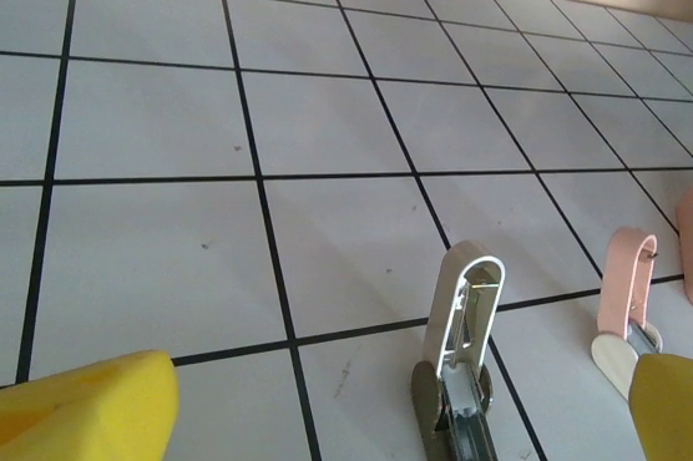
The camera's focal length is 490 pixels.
The end effector points straight at the stapler at [453, 388] after shifting 22 millimeters to the right and 91 millimeters down.
The stapler at [453, 388] sits 206 millimeters from the camera.
